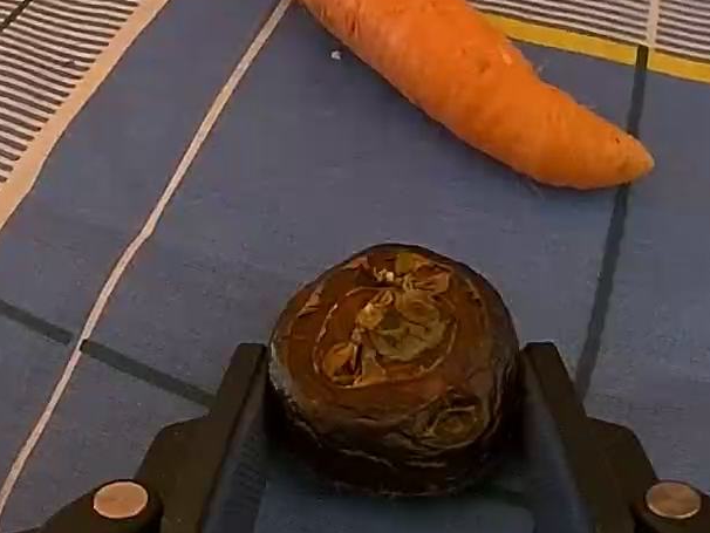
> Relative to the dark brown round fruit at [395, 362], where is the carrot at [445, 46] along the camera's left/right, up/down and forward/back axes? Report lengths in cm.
1.1 cm to the right; 5.5 cm up; 4.3 cm forward
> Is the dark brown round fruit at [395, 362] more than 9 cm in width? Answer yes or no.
no
